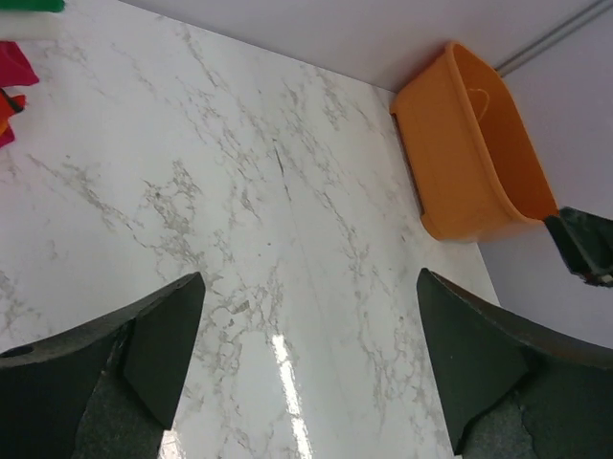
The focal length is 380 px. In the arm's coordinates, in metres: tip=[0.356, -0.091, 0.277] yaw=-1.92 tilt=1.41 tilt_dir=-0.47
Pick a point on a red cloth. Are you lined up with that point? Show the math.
Red cloth: at (15, 69)
Spot straight below the gripper: (132, 362)
Error right in the picture ≈ -0.143 m
Error up in the picture ≈ 0.173 m
Picture right, in the arm's axes = (cos(yaw), sin(yaw)) = (cos(-1.92), sin(-1.92)) = (-0.342, -0.940)
Picture up, in the arm's axes = (-sin(yaw), cos(yaw)) = (0.940, -0.342)
Move = error right · picture right + error up · picture up = -0.143 · (-0.342, -0.940) + 0.173 · (0.940, -0.342) = (0.212, 0.075) m
New position = tip + move = (0.356, -0.091) + (0.212, 0.075) = (0.568, -0.016) m
Length of the move = √(0.212² + 0.075²) = 0.225 m
Lined up (within 0.02 m)? 0.225 ≥ 0.02, so no
